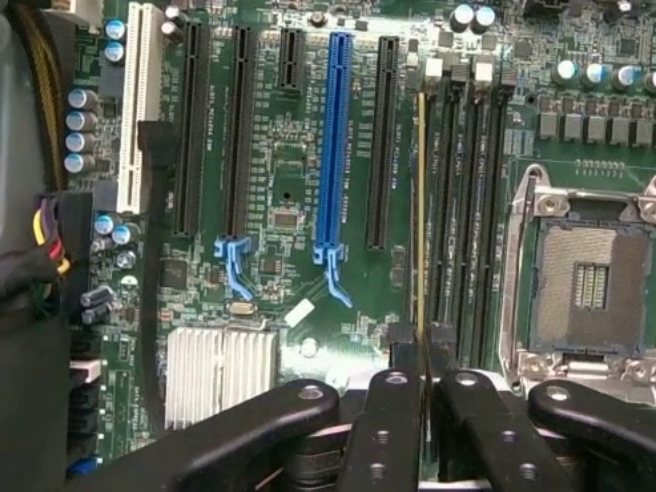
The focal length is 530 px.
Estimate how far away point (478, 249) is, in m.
0.228
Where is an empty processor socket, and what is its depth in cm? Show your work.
Location: (591, 282)
Edges: (586, 350), (595, 225)
Size in the image = √((595 − 586)² + (350 − 225)²) = 125 px
Physical size ≈ 5.5 cm
Distance = focal length × physical size ÷ size in the image = 530 × 5.5 ÷ 125 = 23.3 cm
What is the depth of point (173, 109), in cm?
22.5
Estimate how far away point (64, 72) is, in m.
0.217
